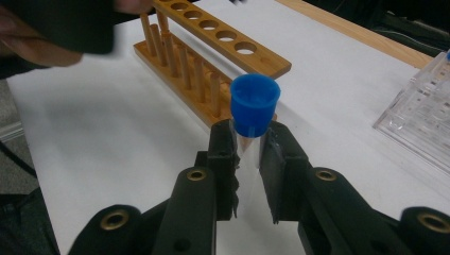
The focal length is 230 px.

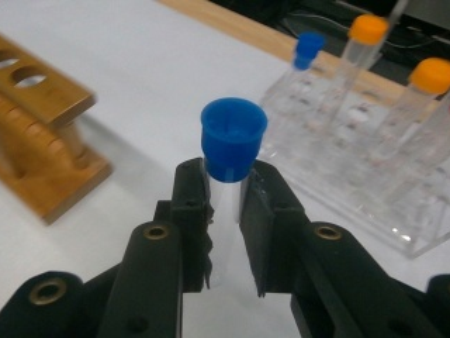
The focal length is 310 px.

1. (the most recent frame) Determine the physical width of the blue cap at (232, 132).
roughly 0.013 m
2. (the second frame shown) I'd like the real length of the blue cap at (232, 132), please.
roughly 0.020 m
